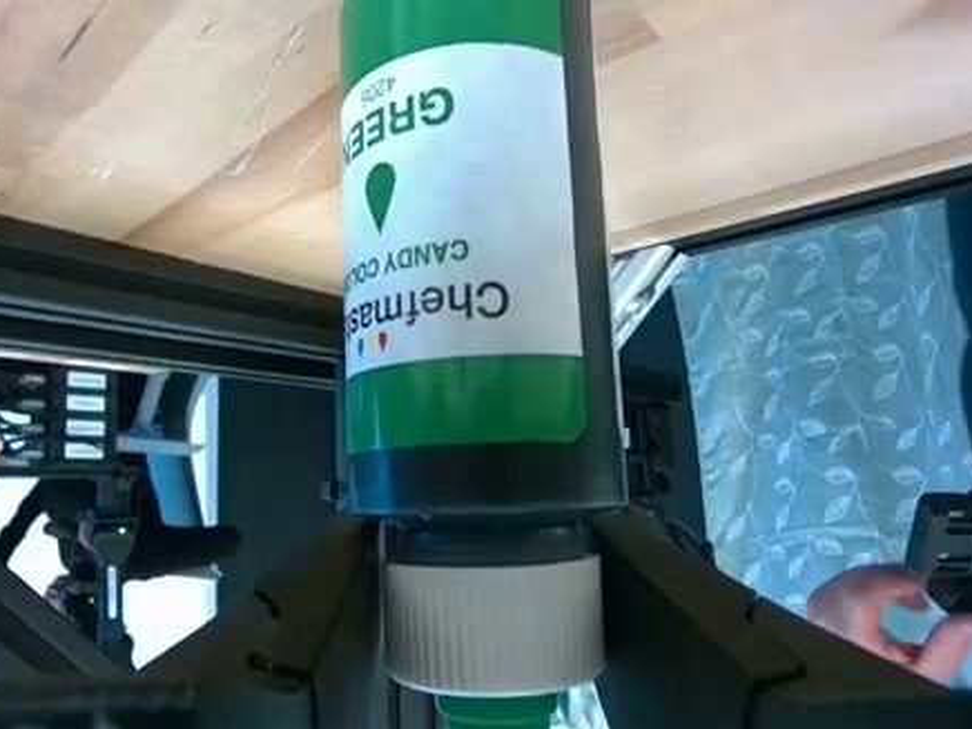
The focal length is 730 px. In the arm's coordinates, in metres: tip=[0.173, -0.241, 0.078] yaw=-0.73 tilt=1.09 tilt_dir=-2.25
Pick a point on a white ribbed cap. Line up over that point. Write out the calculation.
White ribbed cap: pixel (493, 625)
Going straight down, the gripper lands at: (433, 46)
Error right in the picture: about -0.001 m
Error up in the picture: about 0.026 m, ignoring height (the point only appears below the landing spot because of the viewpoint)
Picture right, in the arm's axes = (cos(yaw), sin(yaw)) = (cos(-0.73), sin(-0.73)) = (0.745, -0.667)
Picture up, in the arm's axes = (-sin(yaw), cos(yaw)) = (0.667, 0.745)
Move = error right * picture right + error up * picture up = -0.001 * (0.745, -0.667) + 0.026 * (0.667, 0.745) = (0.017, 0.020) m
Goal = tip + move = (0.173, -0.241) + (0.017, 0.020) = (0.190, -0.221) m
Distance to move = sqrt(0.017^2 + 0.020^2) = 0.026 m
Lined up already (within 0.02 m)? 0.026 >= 0.02, so no
